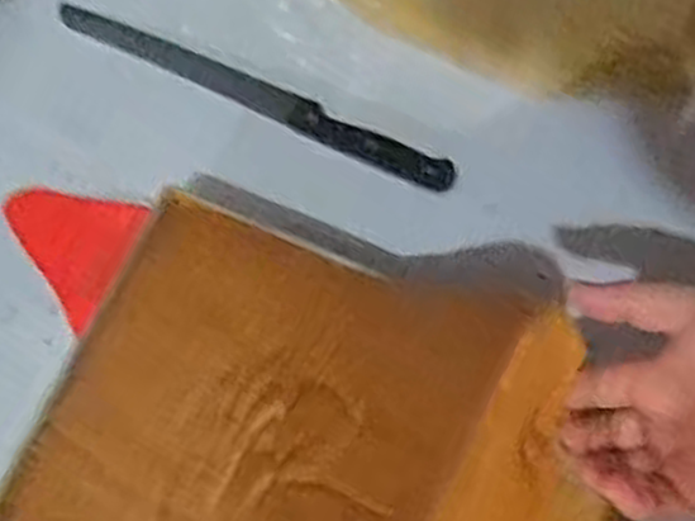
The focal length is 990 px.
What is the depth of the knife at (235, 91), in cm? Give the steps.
Edge pixels: (60, 10), (453, 183)
Actual size across the line of sight ≈ 30.2 cm
Apparent size = √((453 - 60)² + (183 - 10)²) = 429 px
Depth = focal length × actual size / apparent size = 990 × 30.2 / 429 = 69.7 cm
